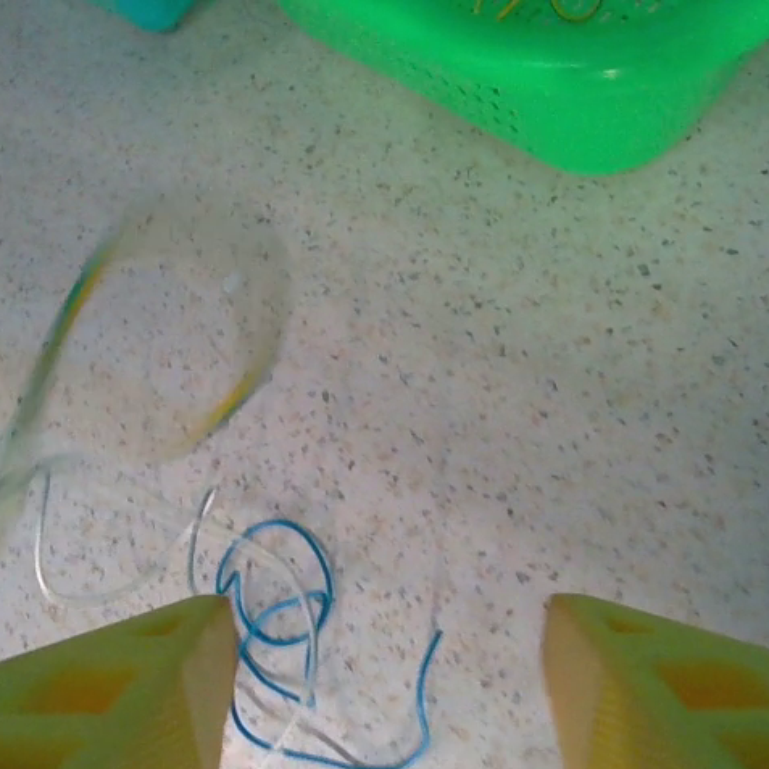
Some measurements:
[request] how far away is the green basket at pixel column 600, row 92 from the camera in this shot
A: 3.1 inches
B: 10.1 inches
C: 18.1 inches
D: 5.6 inches
[reply] D
[request] Gripper needs to go left or right to reach the green basket?
A: right
B: left
[reply] A
